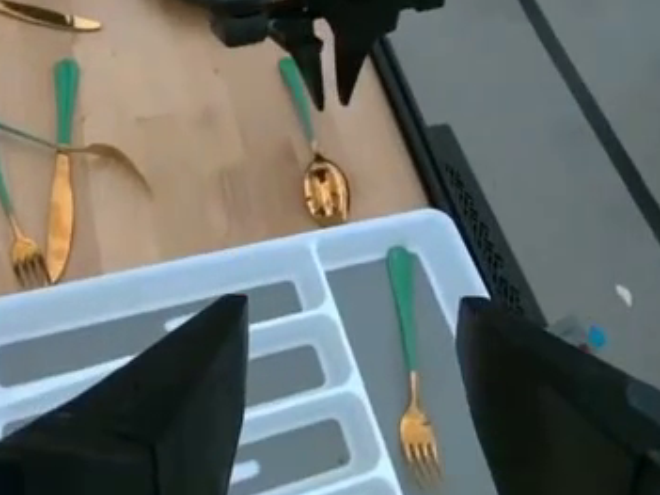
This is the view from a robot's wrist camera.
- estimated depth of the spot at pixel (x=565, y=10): 2213 mm
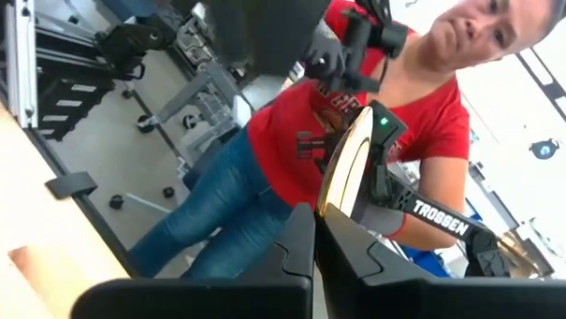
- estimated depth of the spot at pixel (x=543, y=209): 2598 mm
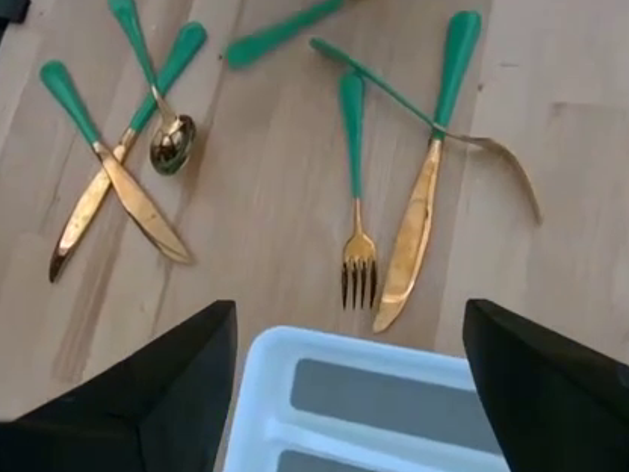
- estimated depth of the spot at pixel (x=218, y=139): 371 mm
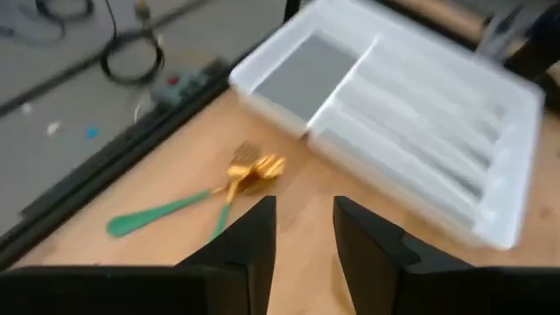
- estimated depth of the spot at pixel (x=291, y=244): 319 mm
